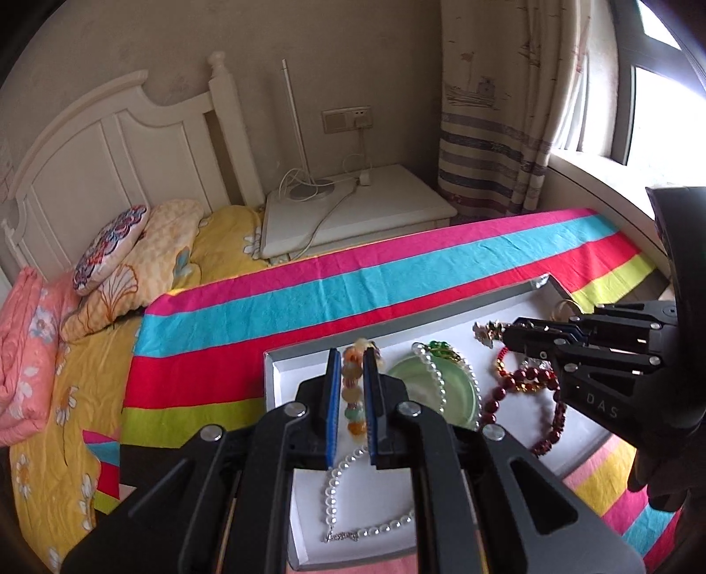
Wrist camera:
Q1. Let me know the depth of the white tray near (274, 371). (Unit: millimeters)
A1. 211

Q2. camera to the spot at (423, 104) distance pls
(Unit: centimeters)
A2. 81.4

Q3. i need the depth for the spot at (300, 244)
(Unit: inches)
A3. 25.0

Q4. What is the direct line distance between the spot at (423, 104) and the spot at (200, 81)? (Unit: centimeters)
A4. 79.3

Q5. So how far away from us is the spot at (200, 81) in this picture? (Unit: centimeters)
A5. 58.1

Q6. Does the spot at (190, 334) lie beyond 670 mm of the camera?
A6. No.

